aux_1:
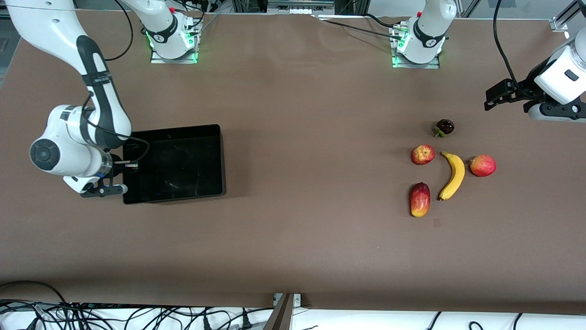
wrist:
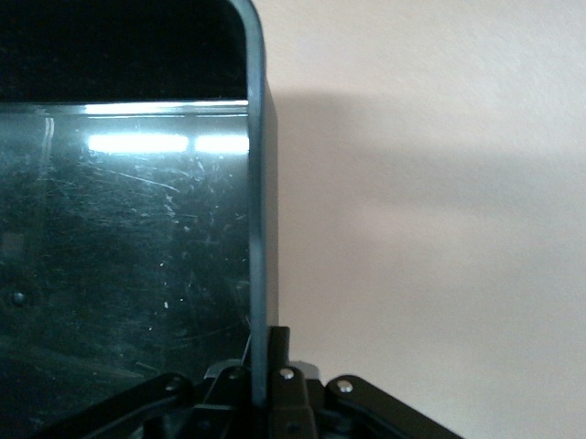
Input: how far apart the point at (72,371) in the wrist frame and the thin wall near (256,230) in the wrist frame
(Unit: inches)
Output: 8 inches.
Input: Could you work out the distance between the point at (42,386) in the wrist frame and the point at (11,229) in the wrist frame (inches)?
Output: 4 inches.
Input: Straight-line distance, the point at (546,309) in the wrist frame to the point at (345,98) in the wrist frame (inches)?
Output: 7 inches.
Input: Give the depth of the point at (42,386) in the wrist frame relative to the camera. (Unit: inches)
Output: 9 inches.
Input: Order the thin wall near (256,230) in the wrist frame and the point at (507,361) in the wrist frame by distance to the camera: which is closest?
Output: The thin wall near (256,230) in the wrist frame.
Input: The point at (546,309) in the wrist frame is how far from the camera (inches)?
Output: 9 inches.
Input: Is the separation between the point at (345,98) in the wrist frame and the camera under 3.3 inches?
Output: No.
